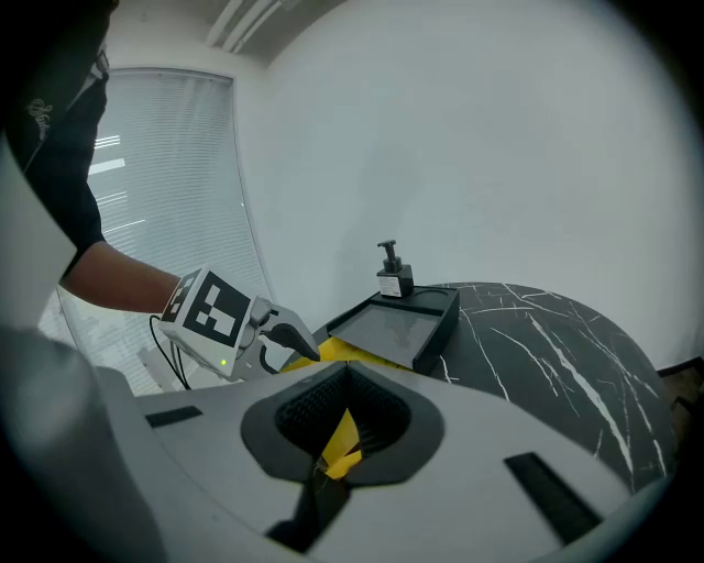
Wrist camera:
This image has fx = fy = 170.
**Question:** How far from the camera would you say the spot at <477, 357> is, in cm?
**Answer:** Approx. 24.6cm

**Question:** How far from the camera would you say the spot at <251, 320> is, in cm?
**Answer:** Approx. 15.8cm

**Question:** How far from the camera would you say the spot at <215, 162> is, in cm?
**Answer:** Approx. 65.3cm

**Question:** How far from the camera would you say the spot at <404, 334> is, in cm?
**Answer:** Approx. 28.3cm

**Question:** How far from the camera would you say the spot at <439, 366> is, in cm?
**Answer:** Approx. 26.2cm

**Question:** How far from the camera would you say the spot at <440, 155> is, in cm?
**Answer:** Approx. 48.3cm

